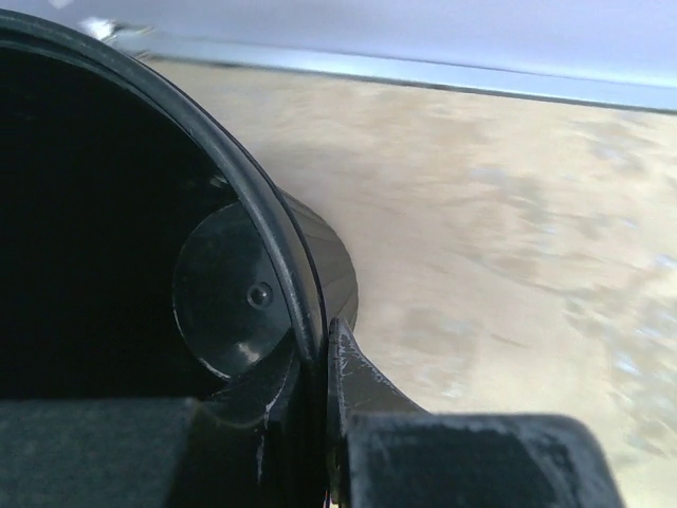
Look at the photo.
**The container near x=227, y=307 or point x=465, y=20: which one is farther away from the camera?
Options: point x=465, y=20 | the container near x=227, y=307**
point x=465, y=20

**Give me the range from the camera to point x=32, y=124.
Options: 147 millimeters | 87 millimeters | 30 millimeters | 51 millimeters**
147 millimeters

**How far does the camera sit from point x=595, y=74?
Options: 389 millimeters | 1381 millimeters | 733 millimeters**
389 millimeters

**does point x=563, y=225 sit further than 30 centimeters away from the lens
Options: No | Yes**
Yes

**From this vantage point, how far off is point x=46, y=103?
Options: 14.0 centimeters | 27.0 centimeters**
14.0 centimeters

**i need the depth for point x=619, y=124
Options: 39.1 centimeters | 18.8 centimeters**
39.1 centimeters

